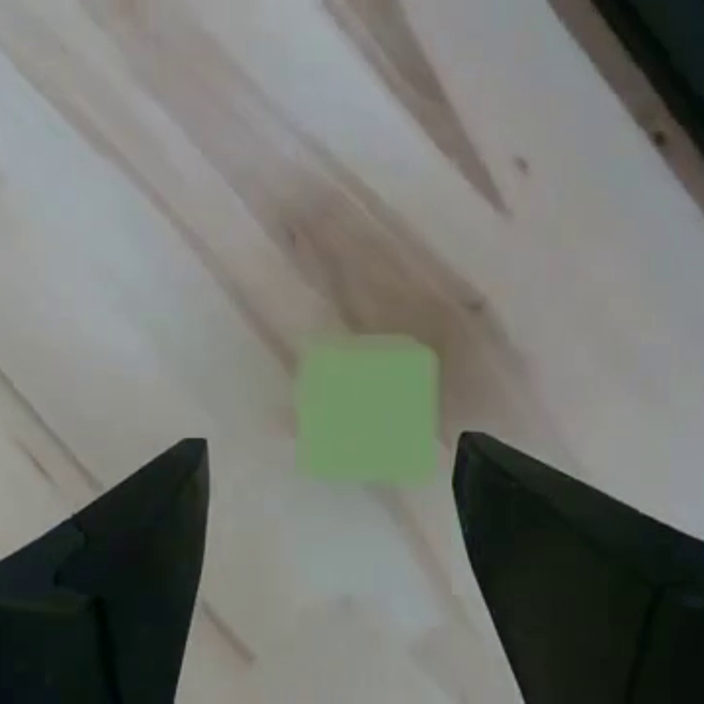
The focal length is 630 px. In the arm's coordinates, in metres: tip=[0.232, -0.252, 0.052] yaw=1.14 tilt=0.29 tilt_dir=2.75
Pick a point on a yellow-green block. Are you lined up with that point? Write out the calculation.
Yellow-green block: pixel (366, 394)
Where the gripper would land: (324, 434)
Offset right in the picture ≈ 0.009 m
Offset up in the picture ≈ 0.009 m
Picture right, in the arm's axes = (cos(yaw), sin(yaw)) = (cos(1.14), sin(1.14)) = (0.418, 0.909)
Picture up, in the arm's axes = (-sin(yaw), cos(yaw)) = (-0.909, 0.418)
Move = offset right × picture right + offset up × picture up = 0.009 × (0.418, 0.909) + 0.009 × (-0.909, 0.418) = (-0.004, 0.012) m
Target = tip + move = (0.232, -0.252) + (-0.004, 0.012) = (0.228, -0.240) m
Length of the move = √((-0.004)² + 0.012²) = 0.013 m
Lined up (within 0.02 m)? 0.013 < 0.02, so yes
